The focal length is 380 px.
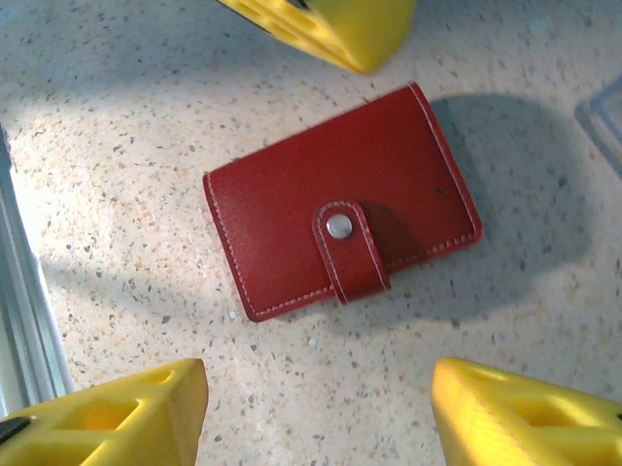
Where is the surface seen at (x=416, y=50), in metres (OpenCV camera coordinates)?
(0.050, -0.089, 0.180)

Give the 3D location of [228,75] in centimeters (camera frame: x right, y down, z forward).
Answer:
(-4.5, -8.6, 20.2)

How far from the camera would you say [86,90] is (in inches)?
8.78

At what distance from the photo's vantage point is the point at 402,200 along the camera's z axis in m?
0.154

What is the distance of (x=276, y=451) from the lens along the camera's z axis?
170 millimetres

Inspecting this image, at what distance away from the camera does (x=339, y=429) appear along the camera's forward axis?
16.5 centimetres

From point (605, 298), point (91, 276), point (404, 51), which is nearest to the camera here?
point (605, 298)

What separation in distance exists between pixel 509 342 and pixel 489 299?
19 millimetres

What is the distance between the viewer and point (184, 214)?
197mm

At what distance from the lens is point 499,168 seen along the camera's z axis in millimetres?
165

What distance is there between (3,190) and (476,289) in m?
0.269

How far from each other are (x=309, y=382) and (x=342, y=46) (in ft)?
0.450

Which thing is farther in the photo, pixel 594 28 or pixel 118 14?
pixel 118 14

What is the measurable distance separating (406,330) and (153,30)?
0.215 metres

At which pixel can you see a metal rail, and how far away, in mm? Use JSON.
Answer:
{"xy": [24, 320], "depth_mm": 209}

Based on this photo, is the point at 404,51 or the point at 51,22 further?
the point at 51,22

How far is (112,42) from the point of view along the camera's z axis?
0.224 m

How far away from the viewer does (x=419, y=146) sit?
0.155 m
